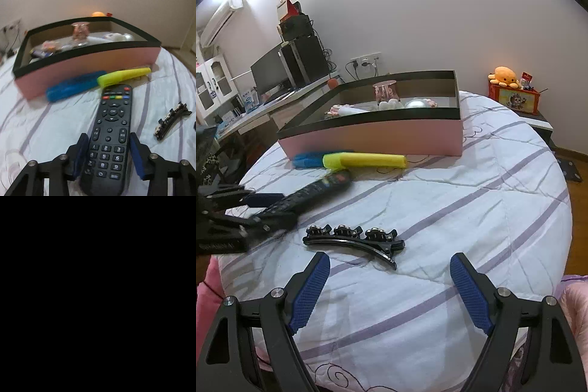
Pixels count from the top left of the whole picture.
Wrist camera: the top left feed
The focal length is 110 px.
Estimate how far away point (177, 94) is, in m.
0.178
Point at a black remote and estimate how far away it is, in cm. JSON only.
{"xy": [110, 141], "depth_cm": 11.1}
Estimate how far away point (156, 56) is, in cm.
21.3
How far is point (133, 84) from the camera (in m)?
0.180
